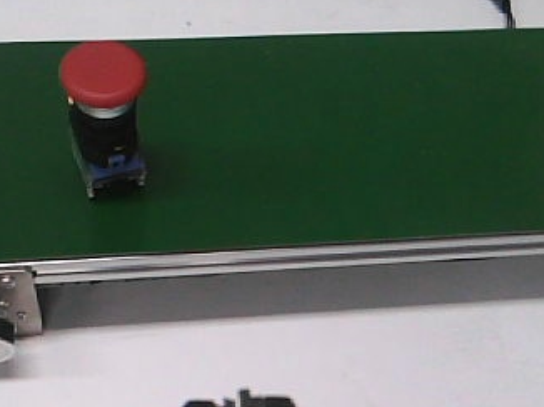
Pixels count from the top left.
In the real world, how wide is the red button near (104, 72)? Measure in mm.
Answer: 36 mm.
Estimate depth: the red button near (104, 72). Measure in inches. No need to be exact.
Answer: 14 in.
